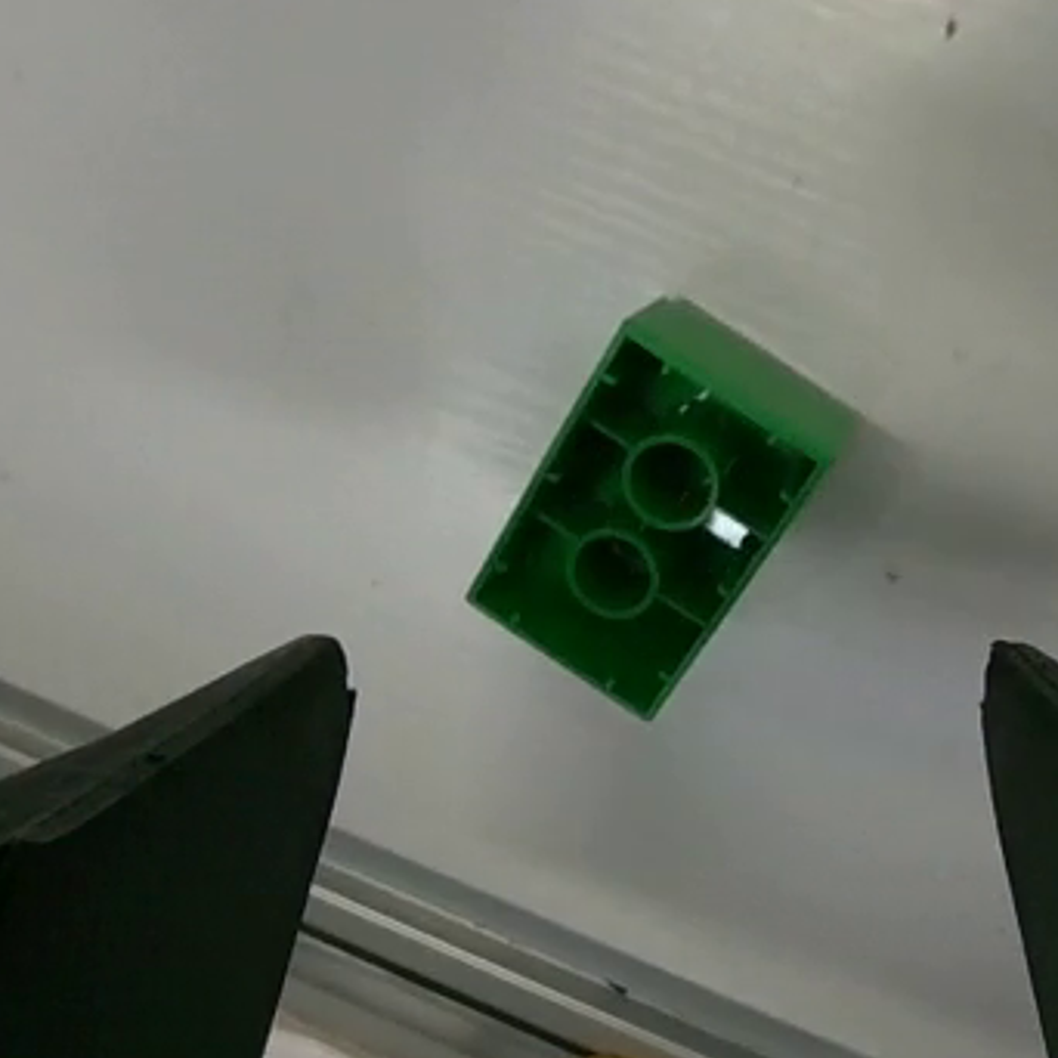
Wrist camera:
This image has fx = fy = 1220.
Q1. Hooking the green brick @ column 691, row 453 and towing it rightward across the picture would take it which way, toward the centre or away from the centre?
A1. Away from the centre

Q2. If this photo were rotated 180 degrees, would the green brick @ column 691, row 453 end up right of centre?
A2. No

